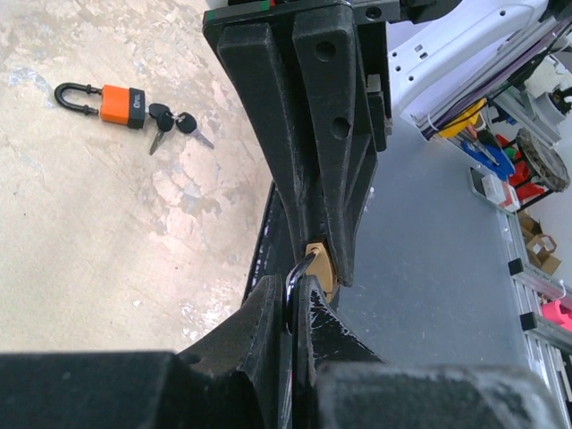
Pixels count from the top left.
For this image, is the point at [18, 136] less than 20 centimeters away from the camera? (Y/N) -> N
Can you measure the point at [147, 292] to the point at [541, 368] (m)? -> 0.648
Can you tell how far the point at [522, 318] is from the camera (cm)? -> 66.2
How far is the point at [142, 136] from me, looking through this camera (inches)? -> 17.3
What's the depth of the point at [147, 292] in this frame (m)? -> 0.362
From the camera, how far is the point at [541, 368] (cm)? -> 61.9
